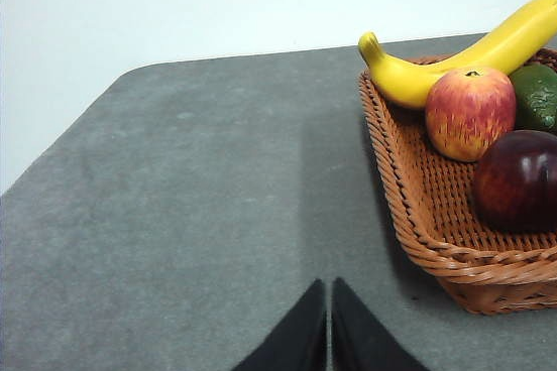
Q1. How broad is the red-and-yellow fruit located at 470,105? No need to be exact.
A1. 7 centimetres

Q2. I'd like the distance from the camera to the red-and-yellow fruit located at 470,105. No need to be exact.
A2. 34 centimetres

